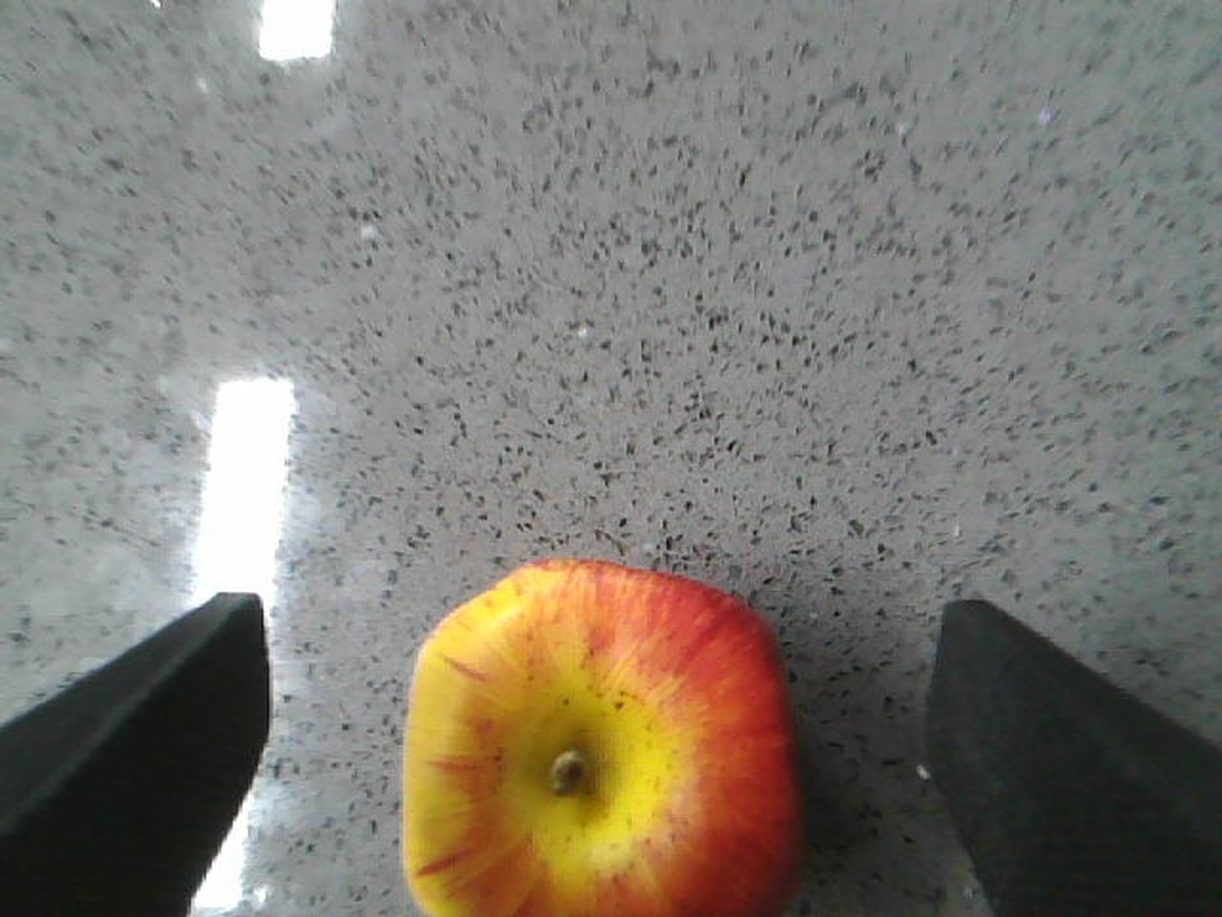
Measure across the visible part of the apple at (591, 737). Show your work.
Real span ≈ 5.9 cm
Edges: (405, 737), (793, 737)
Span in the image = 793 − 405 = 388 px
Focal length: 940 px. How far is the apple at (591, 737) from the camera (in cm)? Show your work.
Depth = focal length × real span ÷ span in the image = 940 × 5.9 ÷ 388 = 14.3 cm
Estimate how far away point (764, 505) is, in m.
0.21
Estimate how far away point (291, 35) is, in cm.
26.1
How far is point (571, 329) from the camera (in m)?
0.23
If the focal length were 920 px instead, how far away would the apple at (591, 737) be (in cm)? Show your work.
Depth = focal length × real span ÷ span in the image = 920 × 5.9 ÷ 388 = 14.0 cm
